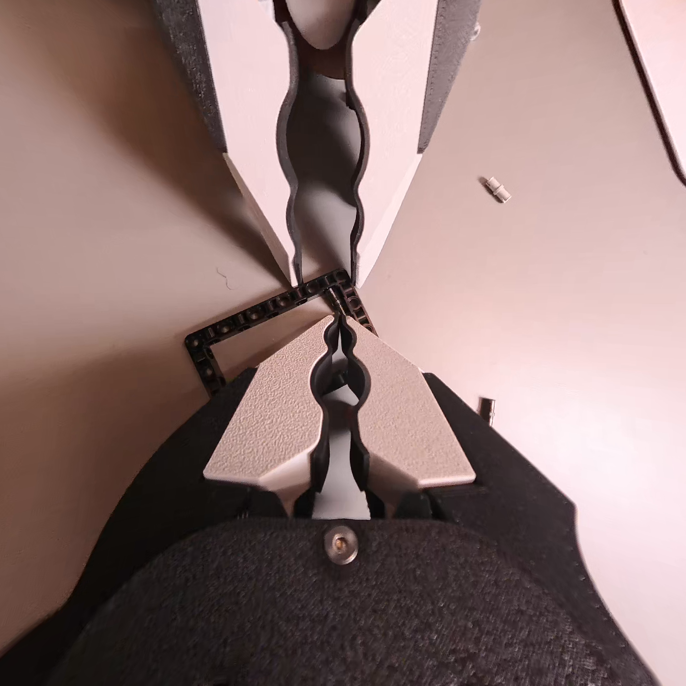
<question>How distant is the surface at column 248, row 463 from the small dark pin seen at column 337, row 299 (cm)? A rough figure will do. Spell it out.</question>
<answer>Ten centimetres.</answer>
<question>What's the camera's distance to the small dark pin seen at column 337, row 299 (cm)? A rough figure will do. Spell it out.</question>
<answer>Fifteen centimetres.</answer>
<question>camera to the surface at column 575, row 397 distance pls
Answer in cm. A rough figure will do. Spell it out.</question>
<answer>Sixteen centimetres.</answer>
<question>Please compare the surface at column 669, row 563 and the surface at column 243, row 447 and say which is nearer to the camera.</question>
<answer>The surface at column 243, row 447.</answer>
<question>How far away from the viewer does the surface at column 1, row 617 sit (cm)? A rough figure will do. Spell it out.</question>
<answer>Thirteen centimetres.</answer>
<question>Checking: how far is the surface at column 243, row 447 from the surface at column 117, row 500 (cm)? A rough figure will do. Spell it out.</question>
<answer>Twelve centimetres.</answer>
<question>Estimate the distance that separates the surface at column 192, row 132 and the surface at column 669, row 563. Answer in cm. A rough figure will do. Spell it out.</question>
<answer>Thirty-six centimetres.</answer>
